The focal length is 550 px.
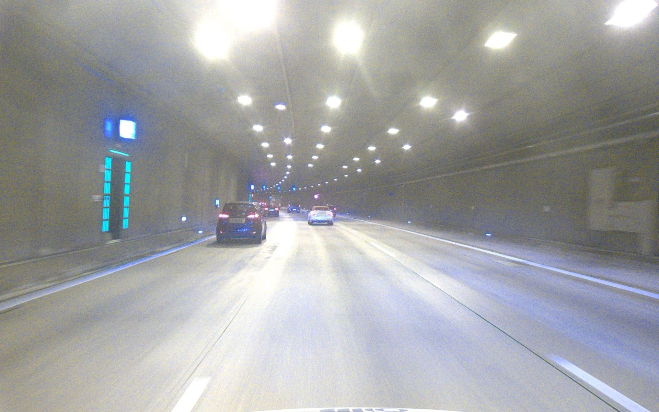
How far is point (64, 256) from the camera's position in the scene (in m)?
13.7

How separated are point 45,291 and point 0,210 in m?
2.33

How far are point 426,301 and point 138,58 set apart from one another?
10.7m

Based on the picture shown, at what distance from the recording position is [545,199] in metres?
23.6

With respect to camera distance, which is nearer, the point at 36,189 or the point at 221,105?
the point at 36,189

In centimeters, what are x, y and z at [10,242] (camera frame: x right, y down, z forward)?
(-657, 76, 1121)

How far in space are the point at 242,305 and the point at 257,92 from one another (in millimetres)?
11883

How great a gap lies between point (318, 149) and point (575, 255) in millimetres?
22746

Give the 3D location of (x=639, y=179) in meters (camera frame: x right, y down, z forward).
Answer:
(9.30, -0.68, 16.92)

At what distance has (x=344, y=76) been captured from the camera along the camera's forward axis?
638 inches

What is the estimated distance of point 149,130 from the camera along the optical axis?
20389 millimetres

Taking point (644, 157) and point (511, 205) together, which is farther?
point (511, 205)

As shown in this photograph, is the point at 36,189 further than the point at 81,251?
No

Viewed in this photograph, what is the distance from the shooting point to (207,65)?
569 inches

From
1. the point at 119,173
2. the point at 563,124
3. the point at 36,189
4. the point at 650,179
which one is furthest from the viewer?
the point at 563,124

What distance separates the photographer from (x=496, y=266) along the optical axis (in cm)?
1422

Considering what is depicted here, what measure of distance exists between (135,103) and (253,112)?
5.71 meters

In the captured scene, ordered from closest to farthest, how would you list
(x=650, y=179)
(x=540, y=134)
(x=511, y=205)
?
1. (x=650, y=179)
2. (x=540, y=134)
3. (x=511, y=205)

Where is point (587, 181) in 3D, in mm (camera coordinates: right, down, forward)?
(9219, -745, 20239)

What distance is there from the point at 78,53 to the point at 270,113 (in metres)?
10.5

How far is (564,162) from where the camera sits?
22.1 metres

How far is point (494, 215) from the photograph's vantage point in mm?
29827

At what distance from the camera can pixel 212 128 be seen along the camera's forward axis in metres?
28.8
